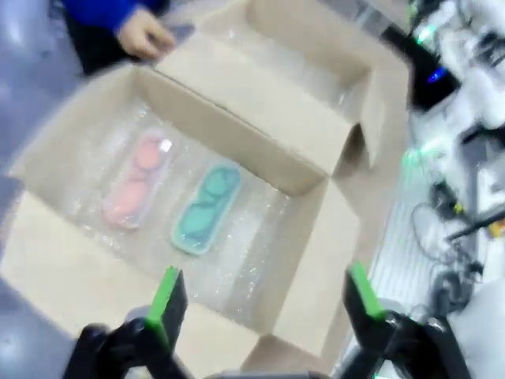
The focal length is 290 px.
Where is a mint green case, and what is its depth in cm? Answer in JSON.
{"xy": [206, 206], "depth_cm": 43.0}
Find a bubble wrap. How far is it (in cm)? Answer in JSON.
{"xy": [237, 238], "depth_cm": 45.5}
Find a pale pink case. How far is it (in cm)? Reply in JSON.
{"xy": [136, 180], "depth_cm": 43.0}
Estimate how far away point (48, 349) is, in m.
0.42
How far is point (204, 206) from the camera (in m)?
0.43
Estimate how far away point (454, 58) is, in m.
1.72
